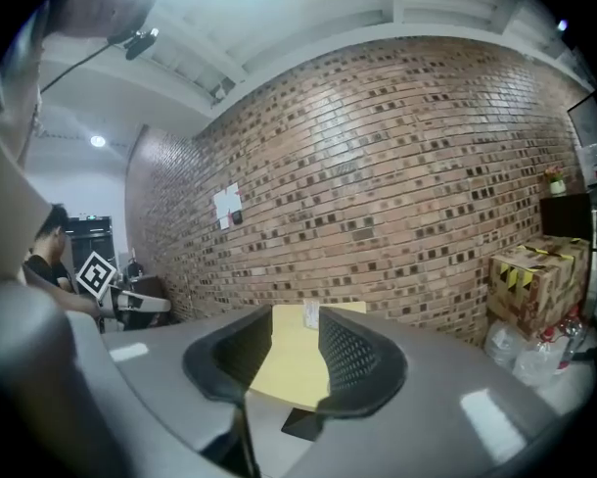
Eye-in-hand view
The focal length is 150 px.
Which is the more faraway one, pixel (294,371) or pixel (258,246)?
pixel (258,246)

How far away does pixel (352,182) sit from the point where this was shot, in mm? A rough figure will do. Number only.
741

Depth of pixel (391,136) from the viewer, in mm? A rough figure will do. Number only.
624

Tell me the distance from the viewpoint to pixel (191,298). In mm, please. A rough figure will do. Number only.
1515

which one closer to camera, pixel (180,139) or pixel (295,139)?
pixel (295,139)

